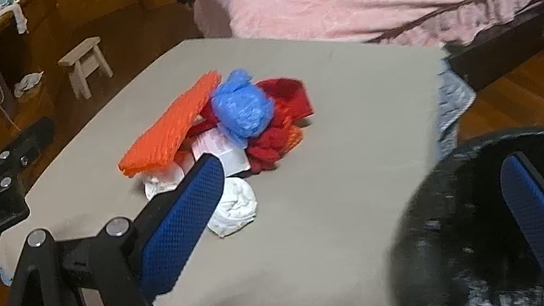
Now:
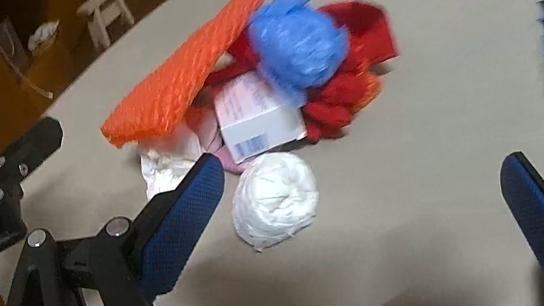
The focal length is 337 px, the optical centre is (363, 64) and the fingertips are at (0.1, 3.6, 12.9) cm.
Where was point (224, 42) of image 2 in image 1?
[197, 108]
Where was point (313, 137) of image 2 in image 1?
[255, 169]
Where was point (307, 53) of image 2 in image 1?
[246, 116]
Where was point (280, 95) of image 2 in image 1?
[232, 142]
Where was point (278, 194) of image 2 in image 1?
[231, 200]
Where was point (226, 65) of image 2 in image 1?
[199, 123]
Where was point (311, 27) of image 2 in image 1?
[249, 99]
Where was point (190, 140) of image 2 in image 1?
[177, 171]
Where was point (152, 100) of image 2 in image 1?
[156, 144]
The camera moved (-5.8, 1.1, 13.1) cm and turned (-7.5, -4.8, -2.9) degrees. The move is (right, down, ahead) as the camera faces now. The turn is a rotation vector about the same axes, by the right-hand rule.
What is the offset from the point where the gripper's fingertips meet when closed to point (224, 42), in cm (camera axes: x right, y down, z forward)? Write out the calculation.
Match in image 1: (197, 108)
Lens distortion: too large to triangulate
Estimated depth ≈ 21.6 cm
Right of the camera ≈ -9.5 cm
Down from the camera ≈ -1.5 cm
Offset = (right, down, depth) - fingertips = (-9.5, -1.5, 21.6) - (0.1, 3.6, 12.9) = (-9.6, -5.1, 8.7) cm
Is that point where the fingertips would close? no
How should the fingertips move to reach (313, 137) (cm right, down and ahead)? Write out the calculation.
Match in image 1: (255, 169)
Lens distortion: too large to triangulate
Estimated depth ≈ 24.2 cm
Right of the camera ≈ -3.7 cm
Down from the camera ≈ 5.4 cm
Offset = (right, down, depth) - fingertips = (-3.7, 5.4, 24.2) - (0.1, 3.6, 12.9) = (-3.8, 1.8, 11.3) cm
Is that point where the fingertips would close? no
